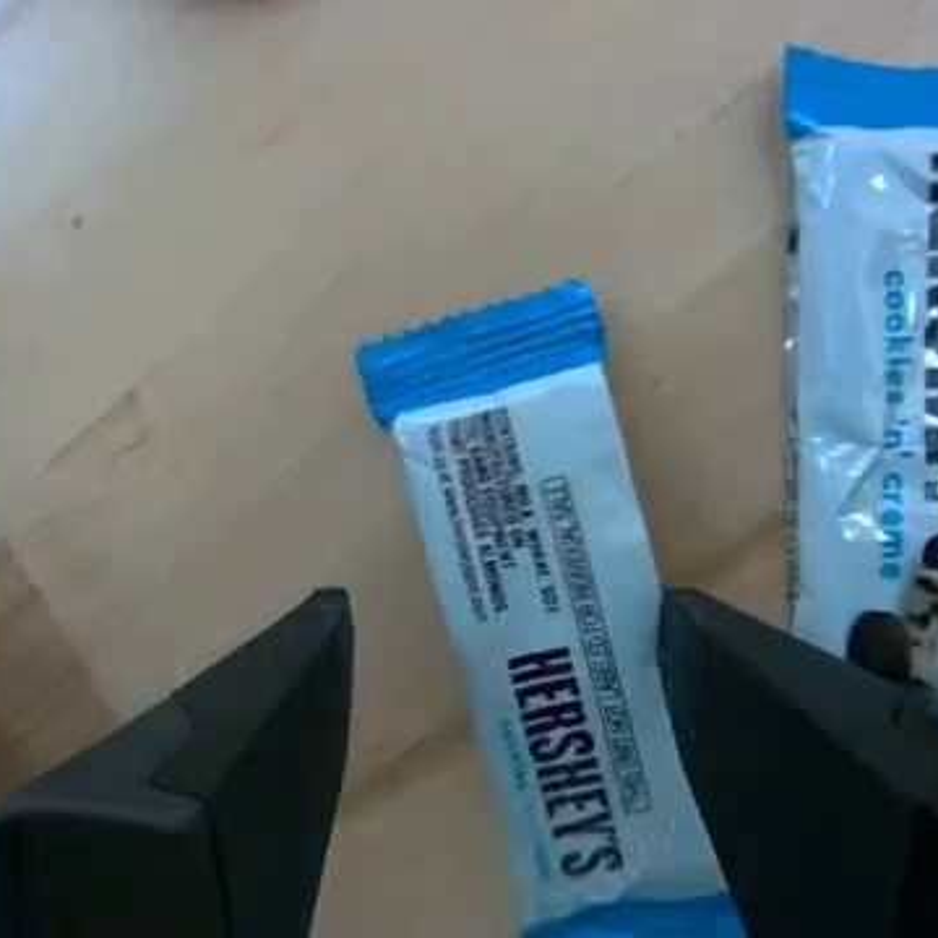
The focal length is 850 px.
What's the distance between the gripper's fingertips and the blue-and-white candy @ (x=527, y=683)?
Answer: 0.009 m
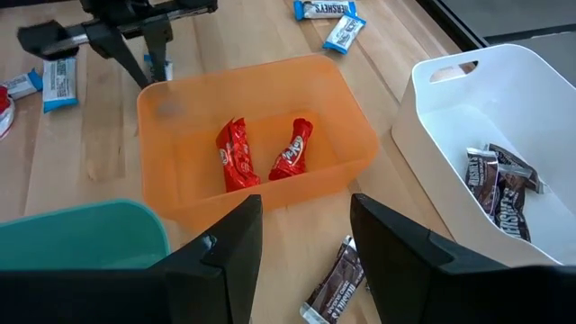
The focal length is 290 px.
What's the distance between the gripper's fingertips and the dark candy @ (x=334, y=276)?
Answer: 0.147 m
